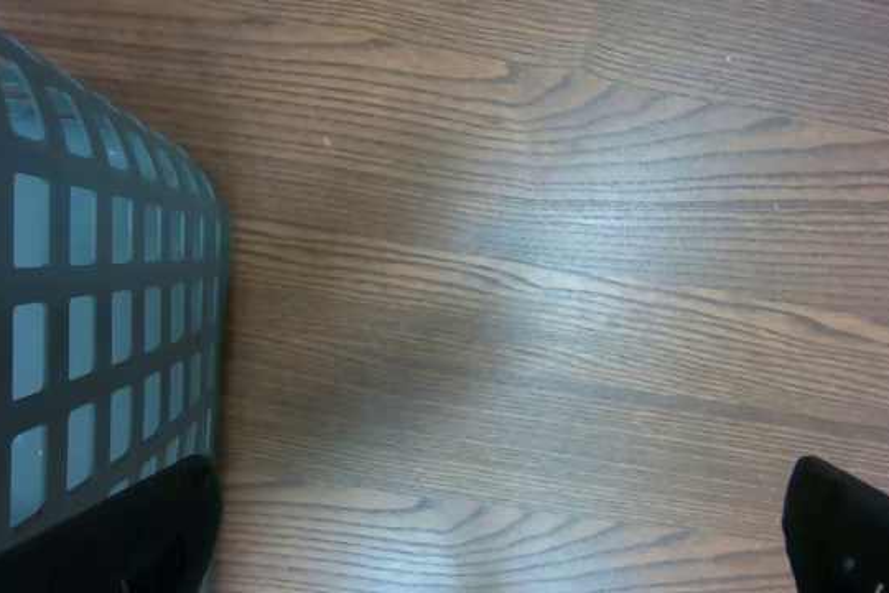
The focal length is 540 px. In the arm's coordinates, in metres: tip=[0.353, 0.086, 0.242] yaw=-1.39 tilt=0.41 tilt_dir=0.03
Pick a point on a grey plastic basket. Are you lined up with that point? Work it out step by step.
Grey plastic basket: pixel (99, 216)
Spot straight below the gripper: (467, 329)
Offset right in the image ≈ -0.126 m
Offset up in the image ≈ 0.056 m
Image right, in the arm's axes = (cos(yaw), sin(yaw)) = (cos(-1.39), sin(-1.39)) = (0.180, -0.984)
Image up, in the arm's axes = (-sin(yaw), cos(yaw)) = (0.984, 0.180)
Move = offset right × image right + offset up × image up = -0.126 × (0.180, -0.984) + 0.056 × (0.984, 0.180) = (0.032, 0.134) m
New position = tip + move = (0.353, 0.086) + (0.032, 0.134) = (0.385, 0.220) m
Distance to move = √(0.032² + 0.134²) = 0.138 m
Lined up (within 0.02 m)? 0.138 ≥ 0.02, so no
